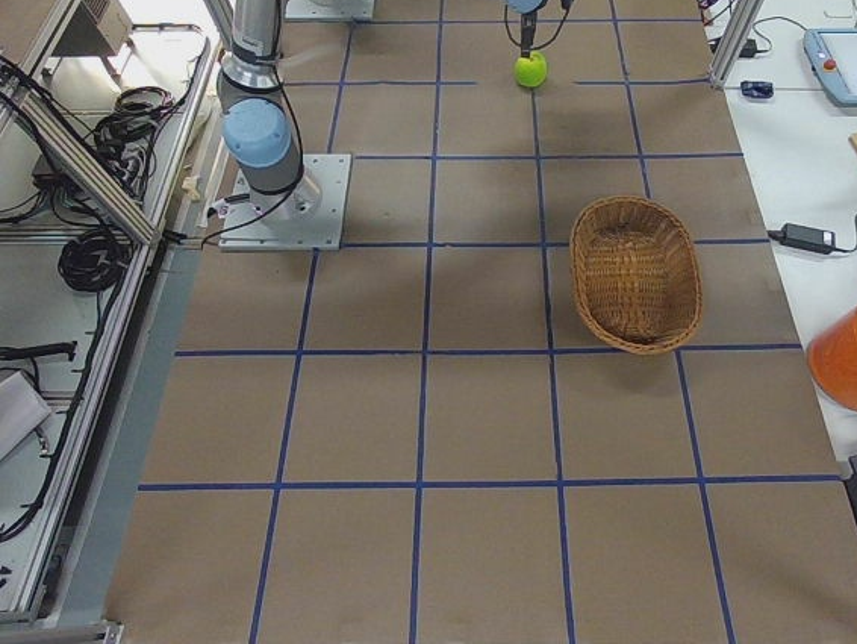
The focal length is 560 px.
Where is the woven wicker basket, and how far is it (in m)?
(636, 270), 1.127 m
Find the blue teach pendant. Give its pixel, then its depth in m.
(853, 67), 1.518 m
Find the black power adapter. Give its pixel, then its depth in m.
(818, 238), 1.247 m
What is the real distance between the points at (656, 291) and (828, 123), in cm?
77.5
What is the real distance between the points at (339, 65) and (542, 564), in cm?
124.3
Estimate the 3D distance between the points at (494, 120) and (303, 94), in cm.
48.4
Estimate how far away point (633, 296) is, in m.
1.096
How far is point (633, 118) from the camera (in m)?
1.357
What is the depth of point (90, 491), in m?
1.706
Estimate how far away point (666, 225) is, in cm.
113.5
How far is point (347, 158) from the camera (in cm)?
129.0
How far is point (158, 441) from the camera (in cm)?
98.1
